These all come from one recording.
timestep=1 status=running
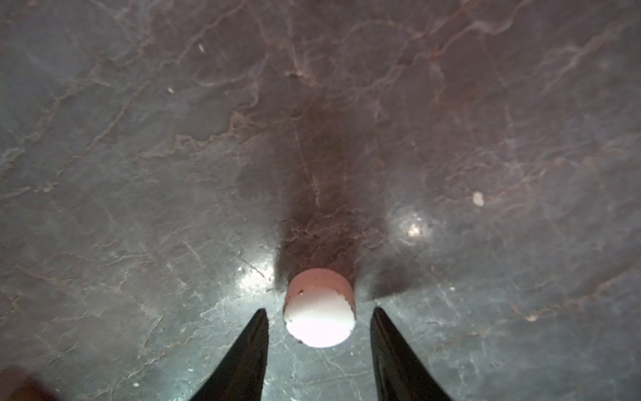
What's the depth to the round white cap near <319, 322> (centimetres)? Approx. 9.7 centimetres
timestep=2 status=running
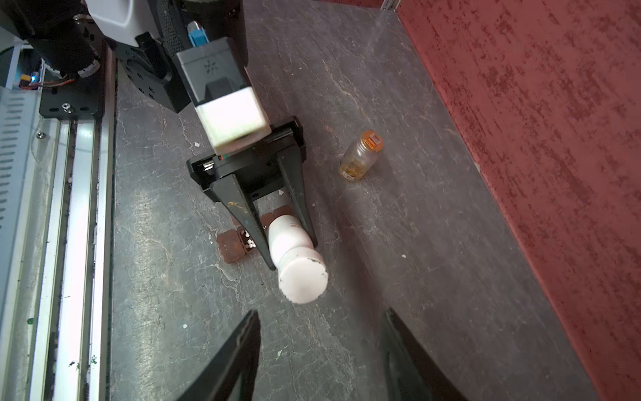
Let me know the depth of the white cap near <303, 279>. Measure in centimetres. Approx. 14.0 centimetres
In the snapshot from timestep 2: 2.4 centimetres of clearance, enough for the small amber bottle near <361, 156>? No
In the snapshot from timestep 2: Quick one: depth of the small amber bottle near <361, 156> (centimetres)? Approx. 36.2 centimetres
